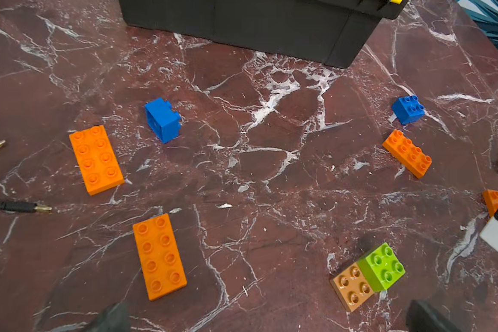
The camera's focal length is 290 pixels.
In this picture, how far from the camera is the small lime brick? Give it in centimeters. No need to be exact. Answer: about 28 cm
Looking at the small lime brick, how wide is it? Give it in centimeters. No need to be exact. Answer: about 4 cm
